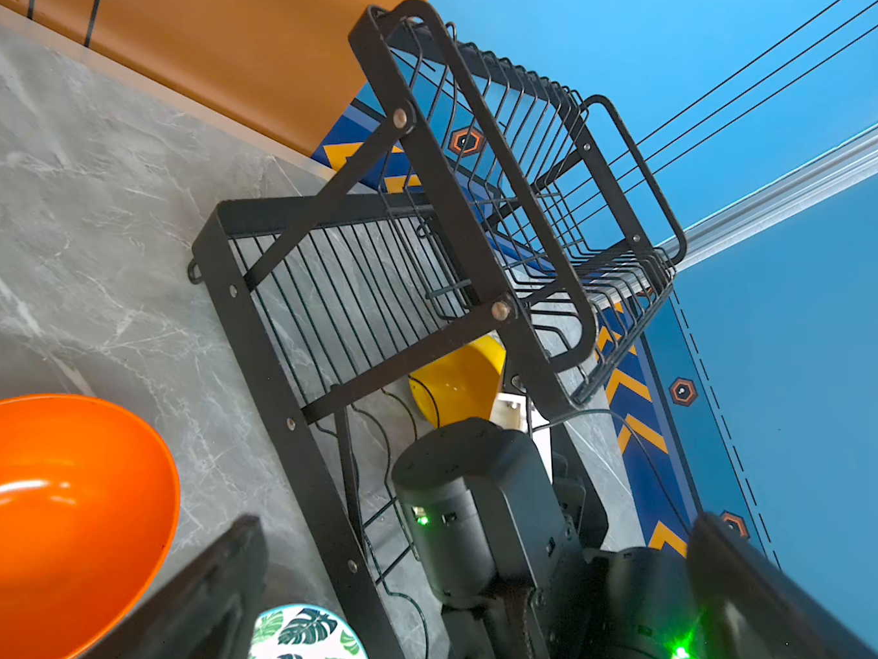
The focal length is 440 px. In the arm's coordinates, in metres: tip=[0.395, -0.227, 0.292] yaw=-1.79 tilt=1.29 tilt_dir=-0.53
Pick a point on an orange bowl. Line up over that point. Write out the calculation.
Orange bowl: at (10, 529)
Spot straight below the gripper: (129, 619)
Offset right in the picture ≈ -0.068 m
Offset up in the picture ≈ 0.031 m
Picture right, in the arm's axes = (cos(yaw), sin(yaw)) = (cos(-1.79), sin(-1.79)) = (-0.217, -0.976)
Picture up, in the arm's axes = (-sin(yaw), cos(yaw)) = (0.976, -0.217)
Move = offset right · picture right + offset up · picture up = -0.068 · (-0.217, -0.976) + 0.031 · (0.976, -0.217) = (0.045, 0.060) m
Goal = tip + move = (0.395, -0.227) + (0.045, 0.060) = (0.440, -0.167) m
Distance to move = √(0.045² + 0.060²) = 0.075 m
Lined up already (within 0.02 m)? 0.075 ≥ 0.02, so no
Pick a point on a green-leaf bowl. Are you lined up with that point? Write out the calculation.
Green-leaf bowl: at (305, 650)
Spot straight below the gripper: (129, 619)
Offset right in the picture ≈ 0.095 m
Offset up in the picture ≈ -0.012 m
Picture right, in the arm's axes = (cos(yaw), sin(yaw)) = (cos(-1.79), sin(-1.79)) = (-0.217, -0.976)
Picture up, in the arm's axes = (-sin(yaw), cos(yaw)) = (0.976, -0.217)
Move = offset right · picture right + offset up · picture up = 0.095 · (-0.217, -0.976) + (-0.012) · (0.976, -0.217) = (-0.032, -0.090) m
Goal = tip + move = (0.395, -0.227) + (-0.032, -0.090) = (0.363, -0.317) m
Distance to move = √((-0.032)² + (-0.090)²) = 0.096 m
Lined up (within 0.02 m)? 0.096 ≥ 0.02, so no
